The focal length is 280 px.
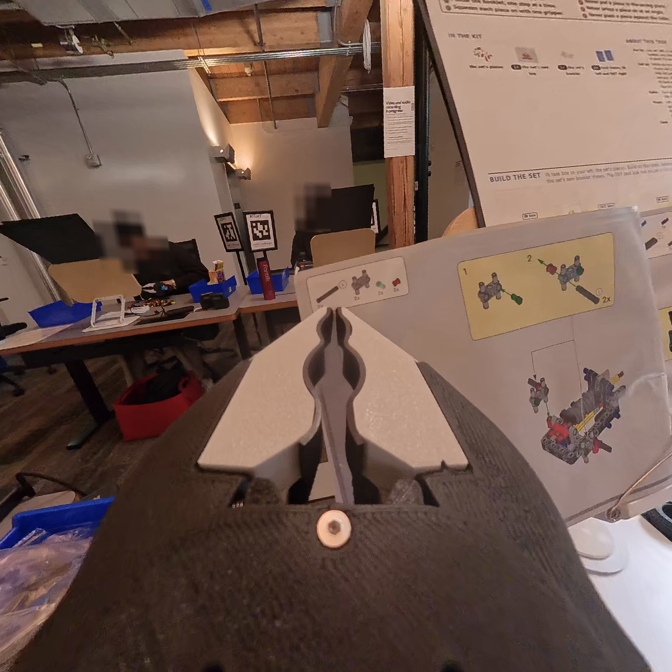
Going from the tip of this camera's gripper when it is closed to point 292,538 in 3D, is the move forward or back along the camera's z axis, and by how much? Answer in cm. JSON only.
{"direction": "back", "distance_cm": 10.4}

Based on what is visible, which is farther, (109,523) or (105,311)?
(105,311)

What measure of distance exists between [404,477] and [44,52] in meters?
4.534

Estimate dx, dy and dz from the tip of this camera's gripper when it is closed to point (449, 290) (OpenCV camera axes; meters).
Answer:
(0.066, -0.012, 0.011)

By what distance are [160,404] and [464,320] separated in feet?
6.020

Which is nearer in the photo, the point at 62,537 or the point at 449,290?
the point at 449,290

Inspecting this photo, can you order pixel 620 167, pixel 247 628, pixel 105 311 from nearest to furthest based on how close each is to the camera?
pixel 247 628 → pixel 620 167 → pixel 105 311

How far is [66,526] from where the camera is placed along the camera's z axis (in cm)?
31.7

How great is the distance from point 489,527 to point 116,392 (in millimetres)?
2794

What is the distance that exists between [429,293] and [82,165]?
196.29 inches

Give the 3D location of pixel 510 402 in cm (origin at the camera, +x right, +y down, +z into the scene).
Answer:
(10.7, 4.1, 17.3)

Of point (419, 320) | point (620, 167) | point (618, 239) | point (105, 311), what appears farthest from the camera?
point (105, 311)

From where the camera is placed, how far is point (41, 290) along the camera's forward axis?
149.70 inches

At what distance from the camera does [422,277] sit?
16.1cm

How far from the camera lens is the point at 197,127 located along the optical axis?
3.488 meters

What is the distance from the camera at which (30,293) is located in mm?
3710

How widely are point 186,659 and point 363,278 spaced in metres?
0.144

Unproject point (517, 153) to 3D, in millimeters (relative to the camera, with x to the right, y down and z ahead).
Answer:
(132, -133, 205)

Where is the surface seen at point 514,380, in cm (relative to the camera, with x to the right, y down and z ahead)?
(11.0, 2.7, 17.3)

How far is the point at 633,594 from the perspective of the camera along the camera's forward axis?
26.8 cm

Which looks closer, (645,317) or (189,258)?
(645,317)

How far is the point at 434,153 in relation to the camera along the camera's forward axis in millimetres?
4869

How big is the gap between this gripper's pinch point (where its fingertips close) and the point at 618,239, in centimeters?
19.4

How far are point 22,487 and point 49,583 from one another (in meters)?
0.261

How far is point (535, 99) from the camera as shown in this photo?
215 mm

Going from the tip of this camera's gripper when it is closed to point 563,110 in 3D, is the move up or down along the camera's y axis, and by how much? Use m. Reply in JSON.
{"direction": "up", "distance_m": 0.161}

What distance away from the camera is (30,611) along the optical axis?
0.223 metres
